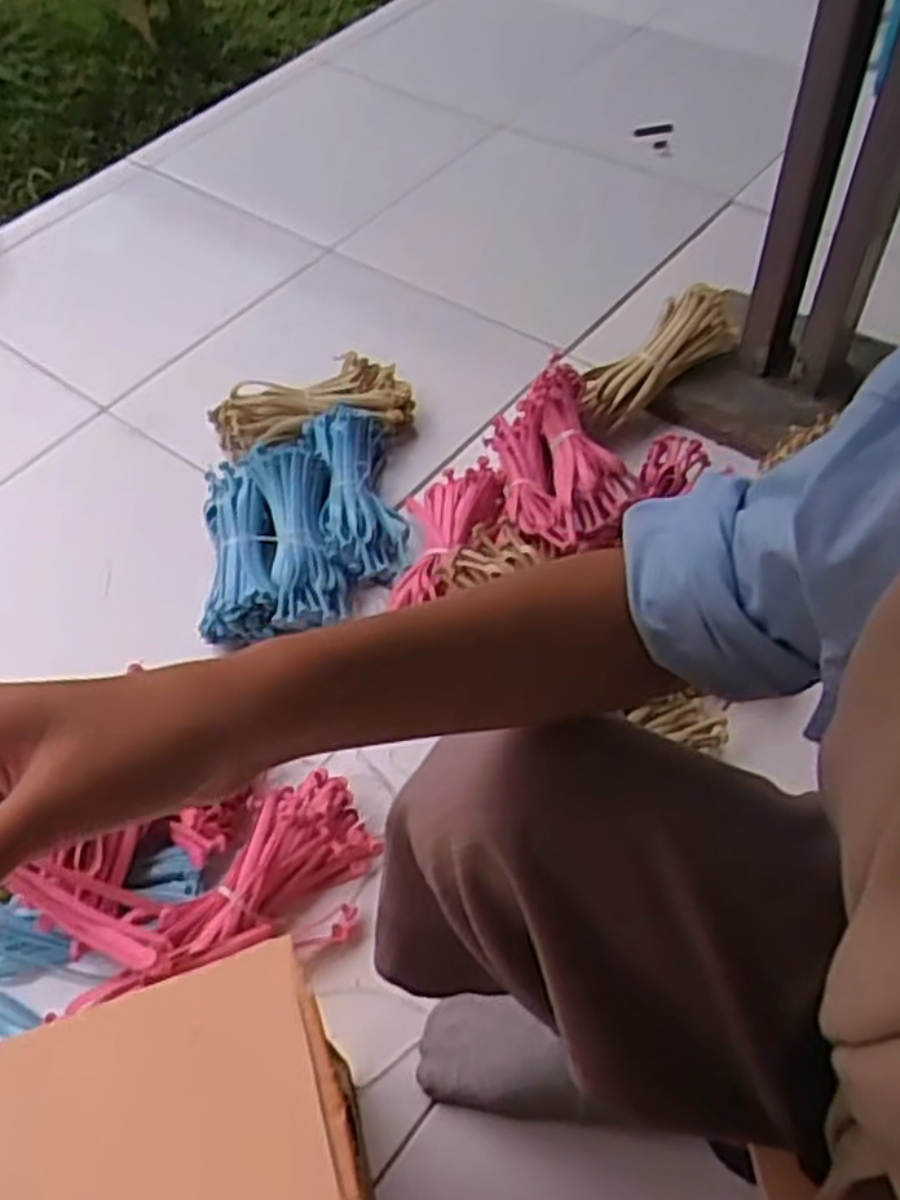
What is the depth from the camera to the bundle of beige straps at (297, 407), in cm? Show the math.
Opposite edges: (208, 417), (411, 389)
True span across the line of sight: about 23.2 cm
Span in the image = sqrt((411 - 208)^2 + (417 - 389)^2) = 205 px
Focal length: about 960 px
Depth = focal length * true span / span in the image = 960 * 23.2 / 205 = 108.6 cm
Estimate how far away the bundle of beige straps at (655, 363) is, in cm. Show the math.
Opposite edges: (582, 408), (728, 305)
True span across the line of sight: about 19.3 cm
Span in the image = sqrt((728 - 582)^2 + (408 - 305)^2) = 179 px
Depth = focal length * true span / span in the image = 960 * 19.3 / 179 = 103.5 cm
